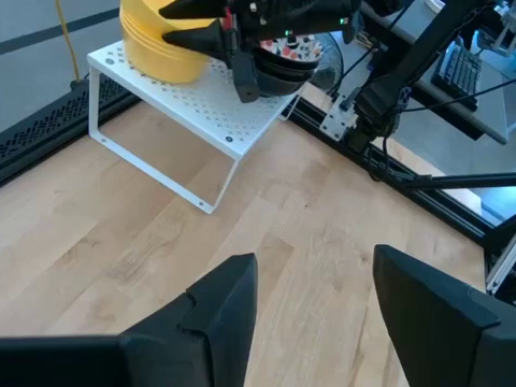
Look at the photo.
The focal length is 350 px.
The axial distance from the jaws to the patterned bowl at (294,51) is 38 cm.
